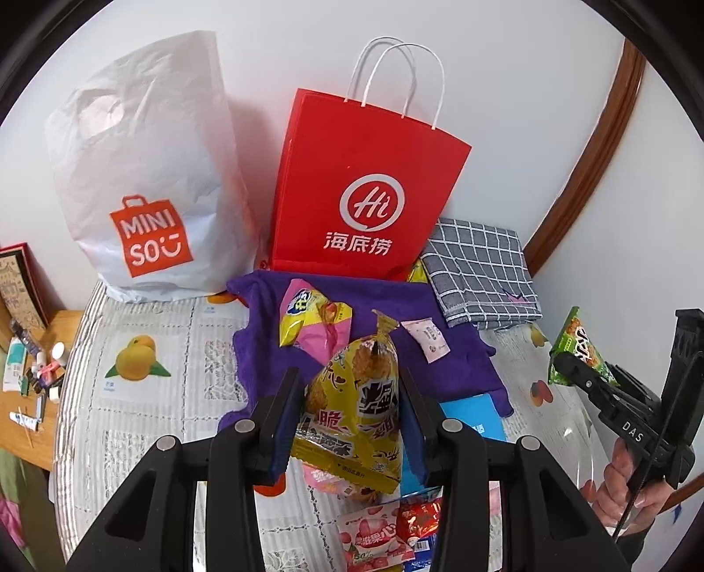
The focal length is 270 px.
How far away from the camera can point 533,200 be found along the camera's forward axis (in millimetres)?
523

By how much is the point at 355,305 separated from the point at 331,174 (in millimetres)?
194

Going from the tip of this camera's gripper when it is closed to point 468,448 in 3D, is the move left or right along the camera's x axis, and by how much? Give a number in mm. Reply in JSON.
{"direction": "right", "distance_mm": 36}

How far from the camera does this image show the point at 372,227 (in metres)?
0.352

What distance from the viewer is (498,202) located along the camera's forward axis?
0.511 m

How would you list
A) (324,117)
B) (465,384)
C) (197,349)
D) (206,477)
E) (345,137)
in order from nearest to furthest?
(206,477), (324,117), (345,137), (197,349), (465,384)

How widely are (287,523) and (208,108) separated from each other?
389mm

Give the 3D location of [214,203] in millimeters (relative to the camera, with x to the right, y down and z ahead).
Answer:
(-136, -104, 239)

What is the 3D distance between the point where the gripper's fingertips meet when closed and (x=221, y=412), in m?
0.191

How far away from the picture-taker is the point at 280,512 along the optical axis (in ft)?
0.640

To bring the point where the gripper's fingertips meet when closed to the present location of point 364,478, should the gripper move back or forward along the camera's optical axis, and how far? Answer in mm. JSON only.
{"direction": "back", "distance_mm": 20}

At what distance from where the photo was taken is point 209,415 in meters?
0.240

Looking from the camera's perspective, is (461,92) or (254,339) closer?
(254,339)

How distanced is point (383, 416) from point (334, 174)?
26.8 centimetres

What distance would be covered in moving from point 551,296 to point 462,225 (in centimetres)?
38.5

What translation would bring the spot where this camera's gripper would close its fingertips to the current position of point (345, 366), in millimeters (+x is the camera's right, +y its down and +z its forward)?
(0, -13, -33)

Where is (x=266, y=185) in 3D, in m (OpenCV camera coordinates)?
(-0.124, -0.185, 0.374)

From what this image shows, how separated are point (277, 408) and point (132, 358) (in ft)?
0.924

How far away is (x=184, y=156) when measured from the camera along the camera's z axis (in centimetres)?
18.3

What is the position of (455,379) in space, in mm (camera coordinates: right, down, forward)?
(156, 107, 357)

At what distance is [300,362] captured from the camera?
1.033 ft

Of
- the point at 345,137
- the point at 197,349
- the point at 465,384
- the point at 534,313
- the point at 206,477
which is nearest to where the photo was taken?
the point at 206,477

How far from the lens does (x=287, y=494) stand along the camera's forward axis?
210 mm

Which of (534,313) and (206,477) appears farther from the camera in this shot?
(534,313)

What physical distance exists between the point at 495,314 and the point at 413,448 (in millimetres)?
423

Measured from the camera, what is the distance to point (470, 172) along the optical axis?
43.8cm

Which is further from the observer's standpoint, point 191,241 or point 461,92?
point 461,92
